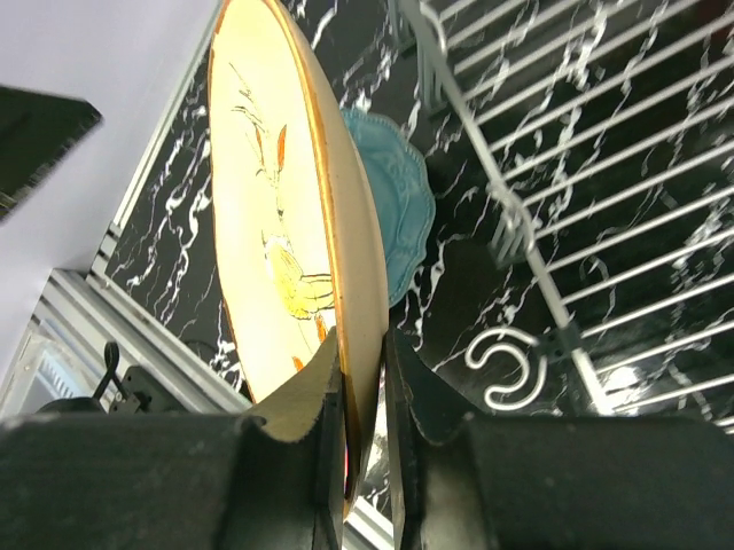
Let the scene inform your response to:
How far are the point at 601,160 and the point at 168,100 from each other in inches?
19.44

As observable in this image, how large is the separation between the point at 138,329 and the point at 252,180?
38.5 centimetres

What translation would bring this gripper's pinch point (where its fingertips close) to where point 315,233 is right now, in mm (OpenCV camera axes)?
(-20, -38, 28)

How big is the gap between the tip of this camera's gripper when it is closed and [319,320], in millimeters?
43

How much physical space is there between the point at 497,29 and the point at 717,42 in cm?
15.5

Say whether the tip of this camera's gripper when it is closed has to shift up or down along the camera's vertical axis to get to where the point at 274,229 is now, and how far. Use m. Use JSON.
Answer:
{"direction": "up", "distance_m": 0.043}

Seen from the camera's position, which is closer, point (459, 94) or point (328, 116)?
point (328, 116)

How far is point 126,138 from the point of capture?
0.583 metres

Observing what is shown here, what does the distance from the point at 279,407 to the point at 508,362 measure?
0.933ft

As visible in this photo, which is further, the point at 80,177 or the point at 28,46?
the point at 80,177

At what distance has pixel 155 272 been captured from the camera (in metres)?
0.511

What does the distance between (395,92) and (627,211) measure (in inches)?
8.67

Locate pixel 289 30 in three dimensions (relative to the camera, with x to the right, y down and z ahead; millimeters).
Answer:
(-24, -72, 128)

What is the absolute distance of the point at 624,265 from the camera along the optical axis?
0.312 meters

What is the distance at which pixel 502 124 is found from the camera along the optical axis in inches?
14.17

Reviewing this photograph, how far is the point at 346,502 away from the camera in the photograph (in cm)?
11.4

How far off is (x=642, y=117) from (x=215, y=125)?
0.290 metres

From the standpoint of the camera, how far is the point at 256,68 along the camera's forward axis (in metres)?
0.176

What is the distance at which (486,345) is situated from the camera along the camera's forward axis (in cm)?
34.5

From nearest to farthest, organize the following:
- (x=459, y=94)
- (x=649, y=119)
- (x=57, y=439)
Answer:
(x=57, y=439) → (x=649, y=119) → (x=459, y=94)

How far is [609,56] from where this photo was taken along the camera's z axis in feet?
1.087

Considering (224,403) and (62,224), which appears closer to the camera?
(224,403)

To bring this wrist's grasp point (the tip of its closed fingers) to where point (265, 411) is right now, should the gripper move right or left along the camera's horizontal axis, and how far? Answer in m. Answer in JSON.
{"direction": "left", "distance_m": 0.017}

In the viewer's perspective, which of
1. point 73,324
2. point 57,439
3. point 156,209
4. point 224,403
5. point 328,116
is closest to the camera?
point 57,439

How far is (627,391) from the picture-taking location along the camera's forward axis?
0.302 meters

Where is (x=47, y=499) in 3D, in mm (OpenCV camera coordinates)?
(-22, 15, 30)

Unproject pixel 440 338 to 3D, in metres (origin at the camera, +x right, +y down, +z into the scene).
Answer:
(0.056, 0.047, 0.362)
